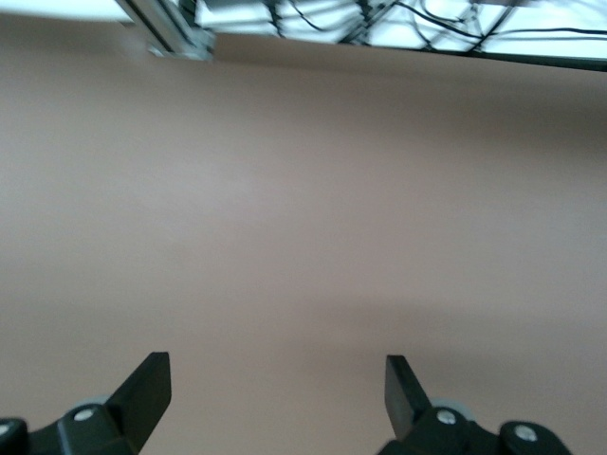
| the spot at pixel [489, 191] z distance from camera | 0.485 m |
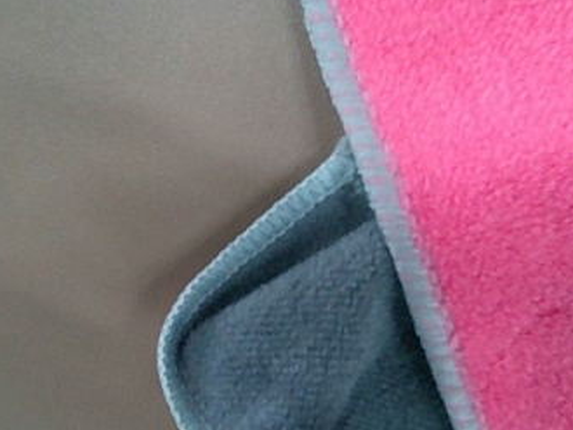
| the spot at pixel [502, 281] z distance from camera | 0.137 m |
